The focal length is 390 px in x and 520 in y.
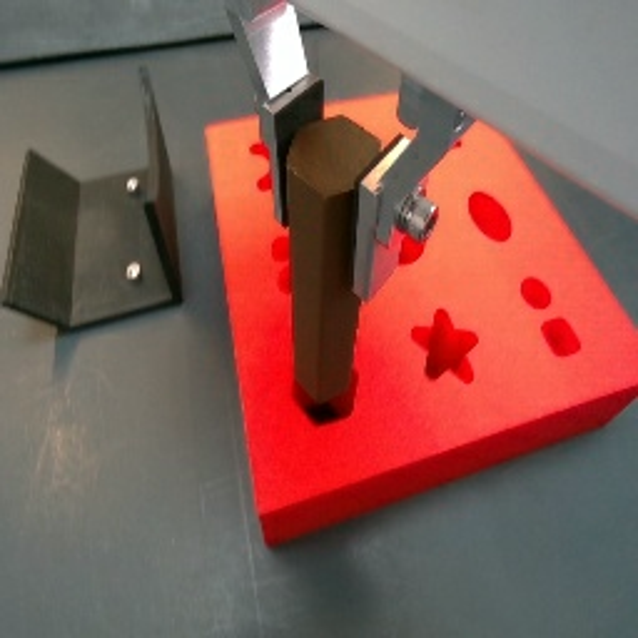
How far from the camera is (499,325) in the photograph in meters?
0.224

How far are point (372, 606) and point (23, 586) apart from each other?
0.181 m

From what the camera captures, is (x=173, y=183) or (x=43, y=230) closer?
(x=43, y=230)

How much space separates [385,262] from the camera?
0.134 meters

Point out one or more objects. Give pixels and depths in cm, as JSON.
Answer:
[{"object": "block", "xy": [325, 270], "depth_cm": 13.8}]

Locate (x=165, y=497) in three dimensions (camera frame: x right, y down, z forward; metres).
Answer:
(-0.084, 0.077, 0.222)

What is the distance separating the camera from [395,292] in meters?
0.232

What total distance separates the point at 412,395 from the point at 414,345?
0.078 ft

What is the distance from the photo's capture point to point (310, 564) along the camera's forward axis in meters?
0.209

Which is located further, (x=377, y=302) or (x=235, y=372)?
(x=235, y=372)

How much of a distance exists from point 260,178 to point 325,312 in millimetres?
148

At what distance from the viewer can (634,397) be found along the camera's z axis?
22.3 cm

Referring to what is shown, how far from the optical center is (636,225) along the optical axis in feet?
1.102

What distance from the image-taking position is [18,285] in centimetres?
24.7

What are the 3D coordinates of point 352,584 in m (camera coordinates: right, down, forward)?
(0.022, 0.106, 0.205)

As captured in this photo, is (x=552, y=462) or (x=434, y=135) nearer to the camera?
(x=434, y=135)

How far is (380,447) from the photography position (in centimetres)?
18.9

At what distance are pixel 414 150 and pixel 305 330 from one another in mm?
84
